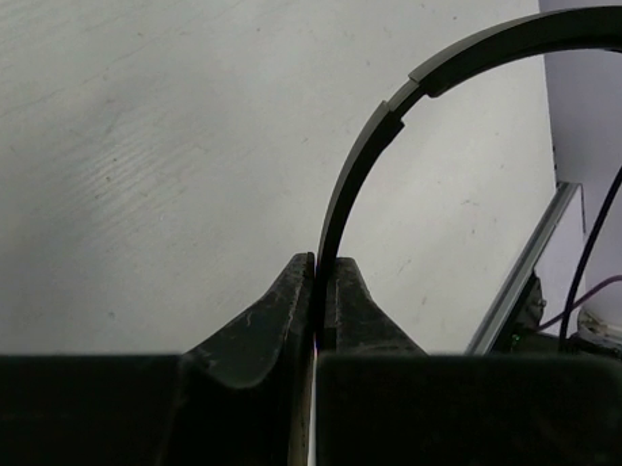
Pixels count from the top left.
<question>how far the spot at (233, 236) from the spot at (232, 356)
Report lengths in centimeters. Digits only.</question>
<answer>20.2</answer>
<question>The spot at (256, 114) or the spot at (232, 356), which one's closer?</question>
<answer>spot at (232, 356)</answer>
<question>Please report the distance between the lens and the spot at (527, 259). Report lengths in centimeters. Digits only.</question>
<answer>63.1</answer>
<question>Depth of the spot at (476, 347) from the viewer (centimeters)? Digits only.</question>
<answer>54.5</answer>
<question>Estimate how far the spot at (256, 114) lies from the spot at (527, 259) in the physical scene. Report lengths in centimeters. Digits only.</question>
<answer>46.6</answer>
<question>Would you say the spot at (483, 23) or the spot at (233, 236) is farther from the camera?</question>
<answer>spot at (483, 23)</answer>
